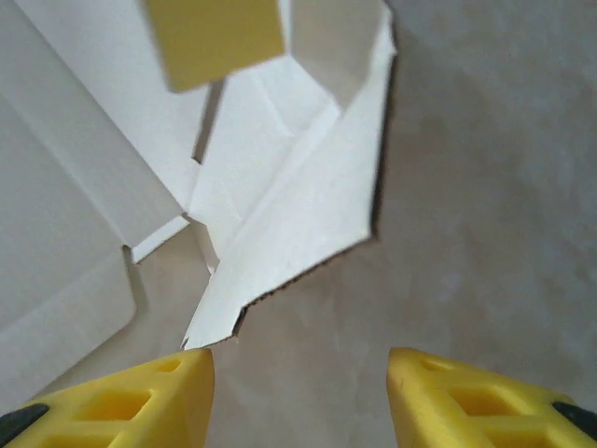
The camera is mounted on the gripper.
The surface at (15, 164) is 0 cm above the tabletop.
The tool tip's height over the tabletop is 7 cm.
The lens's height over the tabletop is 17 cm.
